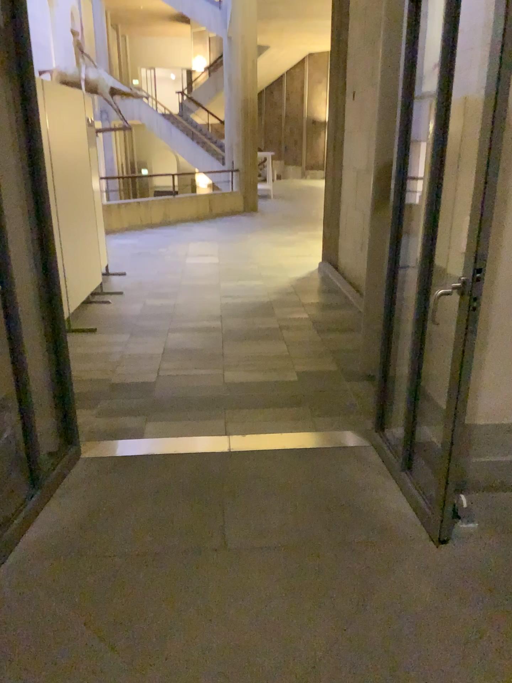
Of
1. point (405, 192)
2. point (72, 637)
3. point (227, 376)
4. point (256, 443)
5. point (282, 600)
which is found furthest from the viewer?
point (227, 376)

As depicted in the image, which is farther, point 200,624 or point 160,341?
point 160,341

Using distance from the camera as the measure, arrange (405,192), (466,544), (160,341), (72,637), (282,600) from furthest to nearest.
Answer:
(160,341), (405,192), (466,544), (282,600), (72,637)

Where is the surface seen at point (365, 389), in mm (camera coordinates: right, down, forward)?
(698, 351, 3590)

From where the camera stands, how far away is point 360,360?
394cm

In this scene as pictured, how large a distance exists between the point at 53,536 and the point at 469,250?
191cm

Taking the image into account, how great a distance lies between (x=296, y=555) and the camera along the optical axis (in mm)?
2188

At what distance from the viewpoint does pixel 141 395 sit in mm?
3547

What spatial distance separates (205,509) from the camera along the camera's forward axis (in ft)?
8.07

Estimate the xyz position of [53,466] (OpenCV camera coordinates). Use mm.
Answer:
(-949, 625, 2674)

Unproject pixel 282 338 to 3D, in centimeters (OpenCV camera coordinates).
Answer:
(22, 4, 451)

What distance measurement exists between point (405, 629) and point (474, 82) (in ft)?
5.77

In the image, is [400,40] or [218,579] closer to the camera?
[218,579]

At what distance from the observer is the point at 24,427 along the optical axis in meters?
2.50

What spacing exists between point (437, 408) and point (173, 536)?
126cm

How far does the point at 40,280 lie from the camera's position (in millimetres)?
2561

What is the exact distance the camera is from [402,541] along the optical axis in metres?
2.26

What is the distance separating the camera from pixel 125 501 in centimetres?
251

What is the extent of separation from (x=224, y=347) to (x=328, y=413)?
130 centimetres

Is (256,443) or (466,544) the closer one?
(466,544)

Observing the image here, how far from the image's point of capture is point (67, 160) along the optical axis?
450 centimetres

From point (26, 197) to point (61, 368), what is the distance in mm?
828

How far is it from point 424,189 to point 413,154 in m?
0.17
